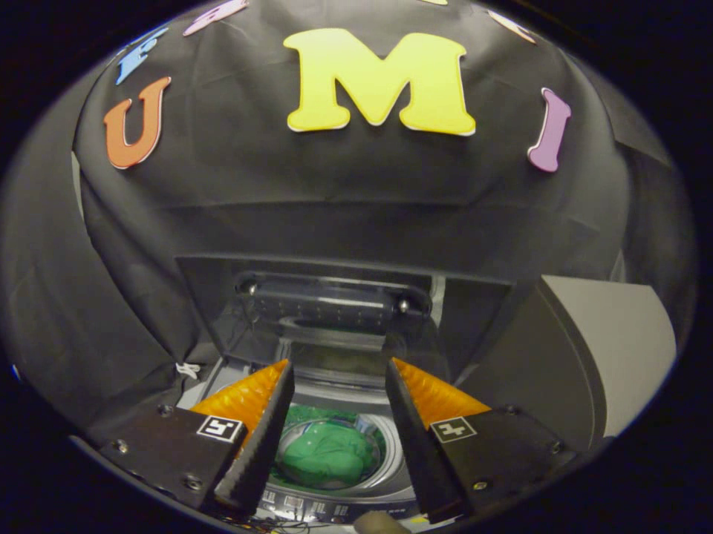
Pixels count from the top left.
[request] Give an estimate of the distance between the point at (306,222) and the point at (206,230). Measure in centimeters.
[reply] 27.1 cm
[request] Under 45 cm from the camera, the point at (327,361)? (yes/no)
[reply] Yes
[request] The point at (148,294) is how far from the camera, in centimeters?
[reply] 63.4 cm
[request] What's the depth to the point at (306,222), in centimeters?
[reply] 50.9 cm
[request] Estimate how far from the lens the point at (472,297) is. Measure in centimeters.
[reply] 20.4 cm
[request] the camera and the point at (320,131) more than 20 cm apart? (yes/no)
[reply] Yes
